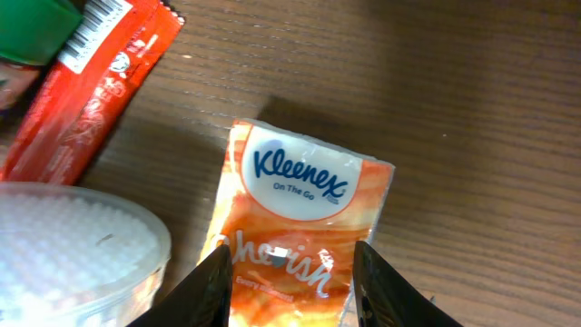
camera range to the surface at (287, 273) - 0.094 meters
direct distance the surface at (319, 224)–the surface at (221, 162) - 0.051 meters
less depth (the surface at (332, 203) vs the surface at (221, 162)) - the surface at (332, 203)
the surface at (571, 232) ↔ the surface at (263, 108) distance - 0.132 meters
